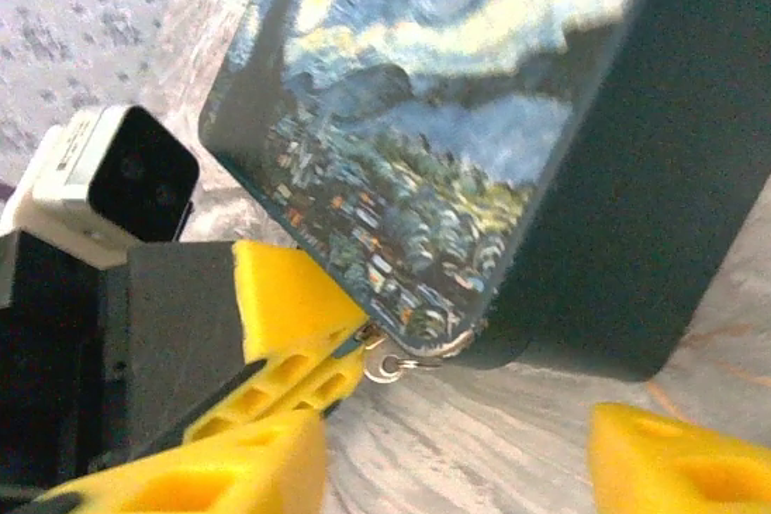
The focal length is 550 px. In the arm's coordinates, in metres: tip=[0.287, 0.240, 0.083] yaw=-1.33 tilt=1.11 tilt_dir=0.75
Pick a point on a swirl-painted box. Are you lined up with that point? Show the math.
Swirl-painted box: at (515, 106)
Where the gripper would land if lowered straight down: (456, 434)
Error right in the picture ≈ 0.025 m
Error up in the picture ≈ 0.051 m
Picture right, in the arm's axes = (cos(yaw), sin(yaw)) = (cos(-1.33), sin(-1.33)) = (0.238, -0.971)
Picture up, in the arm's axes = (-sin(yaw), cos(yaw)) = (0.971, 0.238)
Move = error right · picture right + error up · picture up = 0.025 · (0.238, -0.971) + 0.051 · (0.971, 0.238) = (0.055, -0.012) m
Target = tip + move = (0.287, 0.240) + (0.055, -0.012) = (0.342, 0.228) m
Length of the move = √(0.055² + (-0.012)²) = 0.056 m
Lined up (within 0.02 m)? 0.056 ≥ 0.02, so no
